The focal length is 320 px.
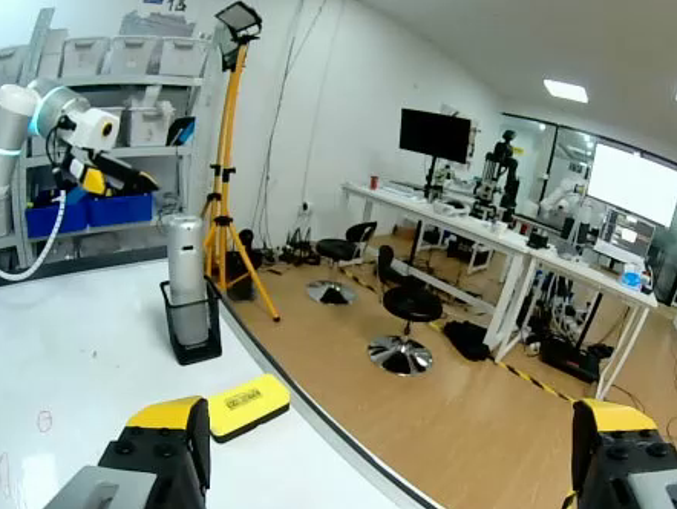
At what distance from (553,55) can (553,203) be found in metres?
1.824

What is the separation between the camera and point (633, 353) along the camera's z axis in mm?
1838

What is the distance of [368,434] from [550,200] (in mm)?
2462

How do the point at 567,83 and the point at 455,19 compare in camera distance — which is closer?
the point at 455,19

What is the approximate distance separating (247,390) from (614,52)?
143.30 inches

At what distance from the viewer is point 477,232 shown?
5.802 ft

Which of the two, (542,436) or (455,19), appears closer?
(542,436)

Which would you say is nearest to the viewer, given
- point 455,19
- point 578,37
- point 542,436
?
point 542,436

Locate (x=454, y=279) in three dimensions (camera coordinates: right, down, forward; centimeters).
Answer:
(109.3, 23.9, 292.3)

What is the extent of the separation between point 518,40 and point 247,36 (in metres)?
2.835

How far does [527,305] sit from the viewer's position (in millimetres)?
2015

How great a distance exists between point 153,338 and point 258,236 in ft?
8.125

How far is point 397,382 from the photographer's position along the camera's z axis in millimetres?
1539

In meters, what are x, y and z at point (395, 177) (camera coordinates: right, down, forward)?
(0.675, -0.937, 3.778)

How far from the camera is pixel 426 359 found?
170.1cm

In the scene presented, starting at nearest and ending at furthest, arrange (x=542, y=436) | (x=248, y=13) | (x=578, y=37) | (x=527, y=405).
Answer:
1. (x=542, y=436)
2. (x=248, y=13)
3. (x=527, y=405)
4. (x=578, y=37)

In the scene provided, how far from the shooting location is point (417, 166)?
395.8cm

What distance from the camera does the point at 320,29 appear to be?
244.1 centimetres

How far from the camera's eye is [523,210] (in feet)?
9.457

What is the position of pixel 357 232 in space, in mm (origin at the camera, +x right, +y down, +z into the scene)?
(118, -139, 2019)

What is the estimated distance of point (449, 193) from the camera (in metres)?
2.834

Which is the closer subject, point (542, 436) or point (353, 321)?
point (542, 436)

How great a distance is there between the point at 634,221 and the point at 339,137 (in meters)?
2.640
